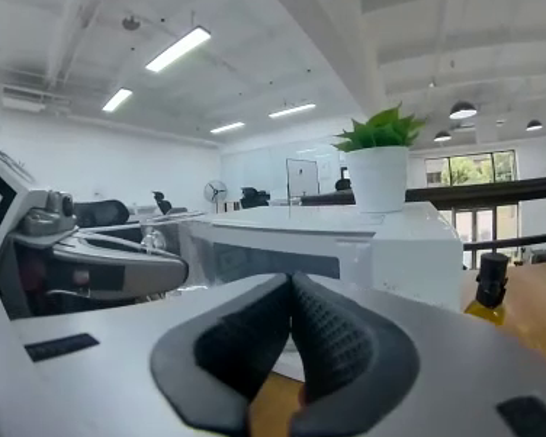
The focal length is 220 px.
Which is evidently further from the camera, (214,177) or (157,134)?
(214,177)

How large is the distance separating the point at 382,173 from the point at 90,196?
6400 mm

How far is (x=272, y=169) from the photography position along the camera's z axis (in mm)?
6536

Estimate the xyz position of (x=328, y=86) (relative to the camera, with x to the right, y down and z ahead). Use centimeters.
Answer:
(153.4, -357.7, 516.0)

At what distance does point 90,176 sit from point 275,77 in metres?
5.286

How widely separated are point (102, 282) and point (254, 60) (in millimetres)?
5039

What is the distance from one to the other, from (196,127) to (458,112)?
6.929 metres

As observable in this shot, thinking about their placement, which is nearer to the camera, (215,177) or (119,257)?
(119,257)

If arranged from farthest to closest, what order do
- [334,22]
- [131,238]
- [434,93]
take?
1. [434,93]
2. [334,22]
3. [131,238]

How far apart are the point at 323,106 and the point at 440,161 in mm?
4323

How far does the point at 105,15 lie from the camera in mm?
1993

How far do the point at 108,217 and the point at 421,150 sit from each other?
793.0 cm

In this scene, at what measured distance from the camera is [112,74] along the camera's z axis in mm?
3670

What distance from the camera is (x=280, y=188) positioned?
6.552 metres

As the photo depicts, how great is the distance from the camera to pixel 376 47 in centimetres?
330.7

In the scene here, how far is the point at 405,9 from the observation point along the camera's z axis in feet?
7.075

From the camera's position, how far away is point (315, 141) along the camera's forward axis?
20.138 ft

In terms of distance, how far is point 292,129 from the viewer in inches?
245.73

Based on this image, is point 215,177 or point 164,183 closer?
point 164,183

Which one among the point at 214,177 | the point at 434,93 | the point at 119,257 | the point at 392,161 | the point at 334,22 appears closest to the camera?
the point at 119,257

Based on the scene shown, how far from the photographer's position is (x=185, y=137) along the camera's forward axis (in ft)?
20.402

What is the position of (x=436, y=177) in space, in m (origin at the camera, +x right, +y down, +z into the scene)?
(5.299, -1.084, 6.003)

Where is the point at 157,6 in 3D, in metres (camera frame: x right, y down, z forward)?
(-1.816, -2.966, 2.087)
